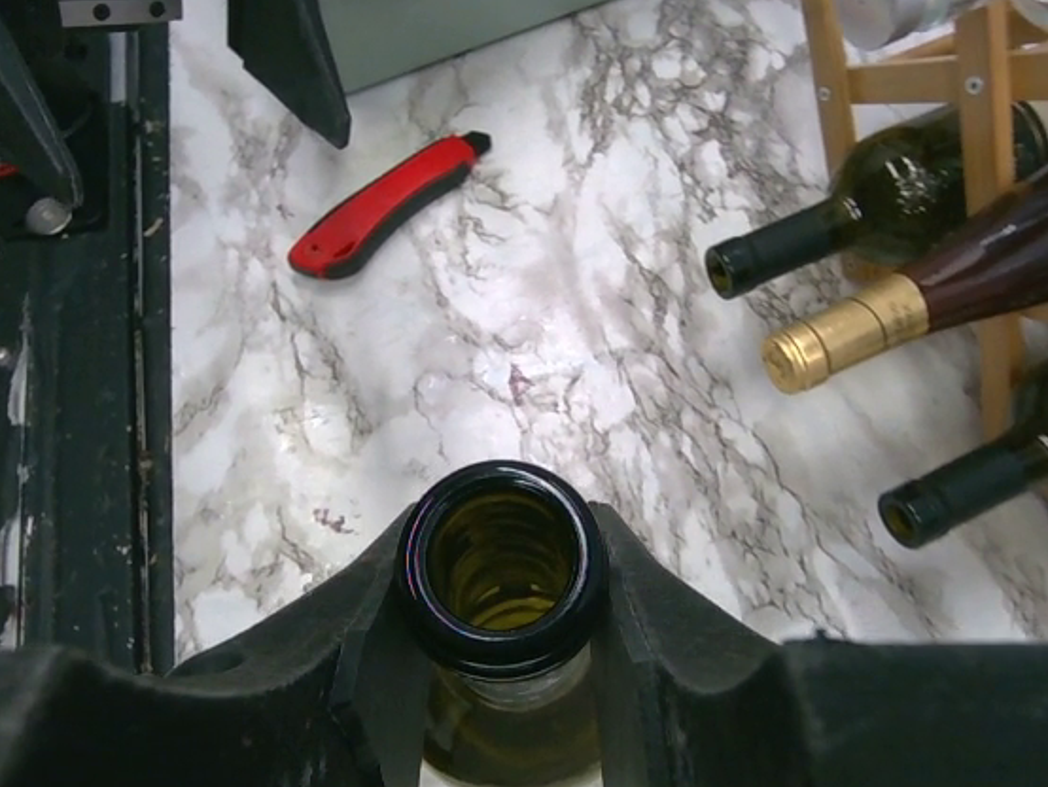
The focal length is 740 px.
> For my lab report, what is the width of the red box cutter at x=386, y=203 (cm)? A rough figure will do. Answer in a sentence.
The true width of the red box cutter at x=386, y=203 is 3 centimeters.
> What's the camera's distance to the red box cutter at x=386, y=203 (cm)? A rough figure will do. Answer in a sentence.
As far as I can tell, the red box cutter at x=386, y=203 is 47 centimeters from the camera.
